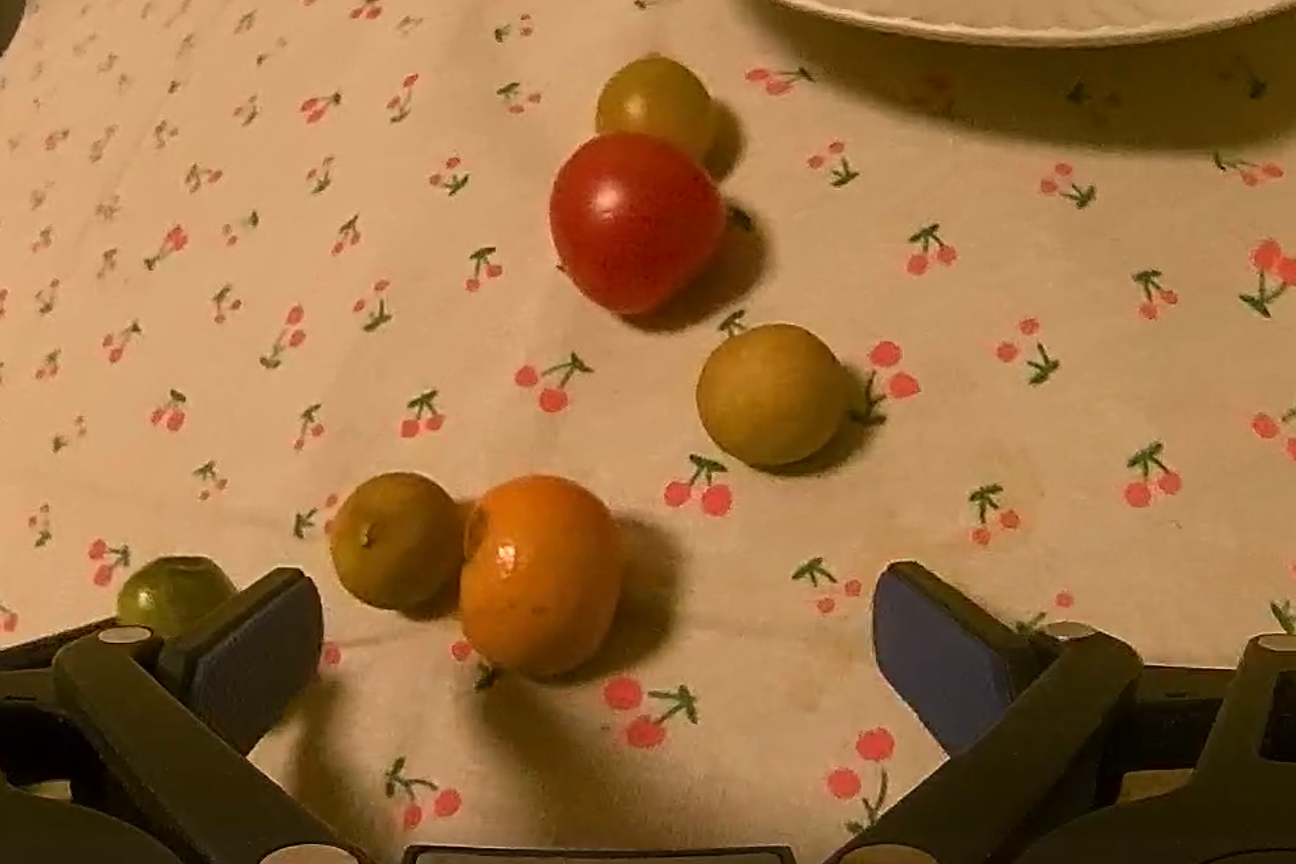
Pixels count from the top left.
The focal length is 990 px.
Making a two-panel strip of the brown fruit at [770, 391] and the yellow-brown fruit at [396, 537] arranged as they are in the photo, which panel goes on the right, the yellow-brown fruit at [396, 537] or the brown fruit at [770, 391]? The brown fruit
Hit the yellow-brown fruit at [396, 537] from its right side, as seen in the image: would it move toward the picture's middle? No
